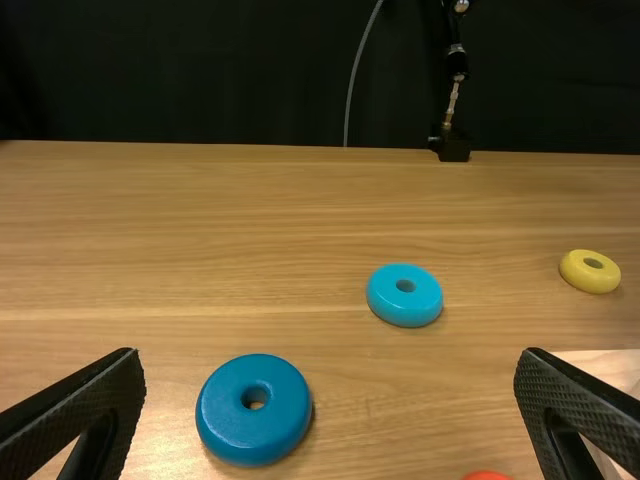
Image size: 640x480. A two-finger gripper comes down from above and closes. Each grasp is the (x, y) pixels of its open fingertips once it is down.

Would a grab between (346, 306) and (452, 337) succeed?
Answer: No

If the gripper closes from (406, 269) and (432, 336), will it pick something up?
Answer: Yes

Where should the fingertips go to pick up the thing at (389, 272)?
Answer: [[354, 287], [454, 313]]

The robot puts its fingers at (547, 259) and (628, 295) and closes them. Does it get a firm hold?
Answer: Yes

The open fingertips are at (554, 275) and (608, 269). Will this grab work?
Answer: Yes

